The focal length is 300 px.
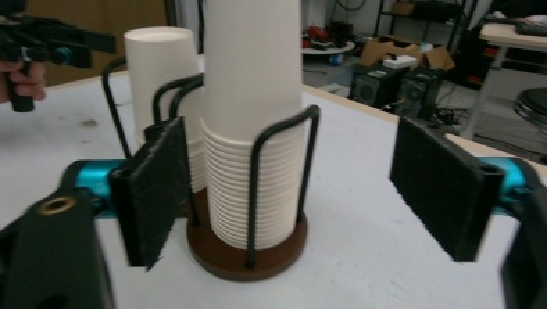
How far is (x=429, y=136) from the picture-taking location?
0.303 ft

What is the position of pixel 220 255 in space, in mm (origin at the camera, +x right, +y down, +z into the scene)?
(-42, 80, 237)

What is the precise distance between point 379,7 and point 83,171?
3.608m

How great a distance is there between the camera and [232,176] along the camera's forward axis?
205mm

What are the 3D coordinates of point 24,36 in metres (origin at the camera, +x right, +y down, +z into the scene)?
(-0.256, -0.121, 0.301)

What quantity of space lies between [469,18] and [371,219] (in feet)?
10.246

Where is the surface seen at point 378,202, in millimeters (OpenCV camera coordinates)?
(108, 50, 315)

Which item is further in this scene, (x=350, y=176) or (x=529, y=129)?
(x=529, y=129)

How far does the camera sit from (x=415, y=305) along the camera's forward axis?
223 mm

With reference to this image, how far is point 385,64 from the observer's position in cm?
175.7

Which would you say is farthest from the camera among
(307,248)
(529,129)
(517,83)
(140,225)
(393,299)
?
(529,129)

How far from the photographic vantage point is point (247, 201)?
21.5 centimetres

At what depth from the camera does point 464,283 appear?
24.0 cm

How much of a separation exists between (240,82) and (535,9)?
9.145 feet

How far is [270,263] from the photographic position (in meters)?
0.232

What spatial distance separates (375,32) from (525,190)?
12.027 feet

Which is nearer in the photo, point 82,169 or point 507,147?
point 82,169

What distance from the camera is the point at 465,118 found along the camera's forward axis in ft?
6.077

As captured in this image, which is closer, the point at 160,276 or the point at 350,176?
the point at 160,276

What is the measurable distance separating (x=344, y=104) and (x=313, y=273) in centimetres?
35.0

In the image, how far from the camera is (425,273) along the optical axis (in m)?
0.245

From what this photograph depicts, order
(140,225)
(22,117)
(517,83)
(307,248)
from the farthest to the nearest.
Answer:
(517,83), (22,117), (307,248), (140,225)

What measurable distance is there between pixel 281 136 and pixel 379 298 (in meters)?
0.143
